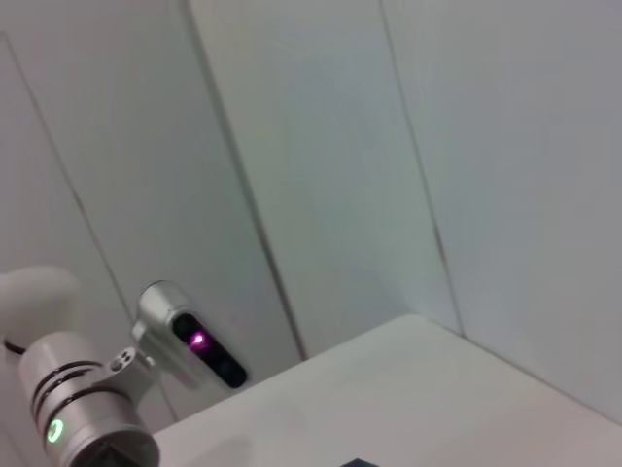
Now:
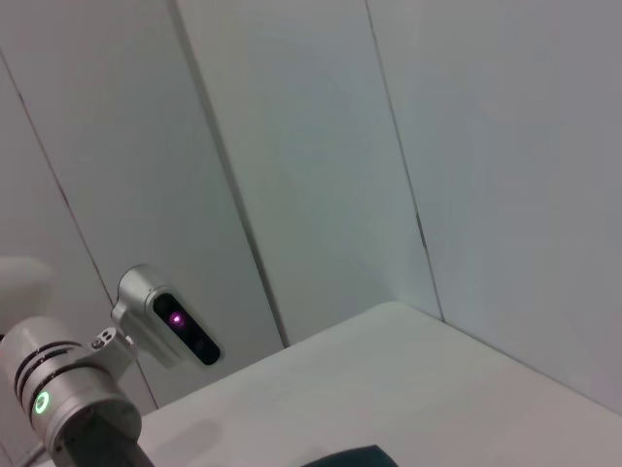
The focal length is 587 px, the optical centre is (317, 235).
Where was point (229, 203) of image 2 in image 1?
[244, 208]
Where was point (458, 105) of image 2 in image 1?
[477, 117]
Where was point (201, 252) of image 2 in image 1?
[216, 257]
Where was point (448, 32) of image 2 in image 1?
[467, 42]
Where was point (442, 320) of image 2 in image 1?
[462, 335]
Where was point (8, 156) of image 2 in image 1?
[23, 163]
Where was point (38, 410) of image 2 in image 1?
[51, 438]
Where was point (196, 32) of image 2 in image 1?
[209, 37]
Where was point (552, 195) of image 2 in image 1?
[577, 210]
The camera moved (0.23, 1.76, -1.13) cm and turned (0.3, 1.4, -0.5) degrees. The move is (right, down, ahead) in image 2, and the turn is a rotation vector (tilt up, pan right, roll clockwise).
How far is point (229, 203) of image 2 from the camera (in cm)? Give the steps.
Match in image 1: (244, 208)
Lens distortion: small
Without the rotation = (244, 208) rotated by (-0.3, -1.4, 0.5) degrees = (230, 210)
Parallax in y = 210 − 203 = 7 px, too small to triangulate
Estimated depth ≈ 148.5 cm
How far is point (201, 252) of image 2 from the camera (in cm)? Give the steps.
Match in image 1: (216, 257)
Lens distortion: small
Without the rotation = (216, 257) rotated by (-0.3, -1.4, 0.5) degrees = (201, 259)
Parallax in y = 259 − 252 = 7 px, too small to triangulate
Estimated depth ≈ 150.3 cm
